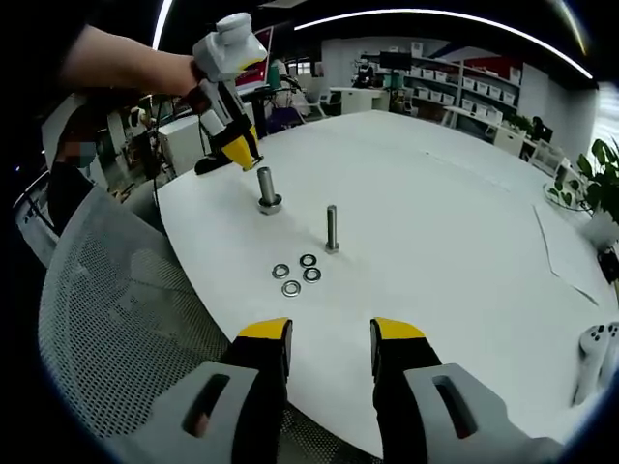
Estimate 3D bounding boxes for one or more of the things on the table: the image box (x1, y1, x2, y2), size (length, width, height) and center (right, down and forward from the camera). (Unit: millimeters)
- metal bolt: [325, 205, 339, 254], [13, 6, 59], [24, 0, 219] mm

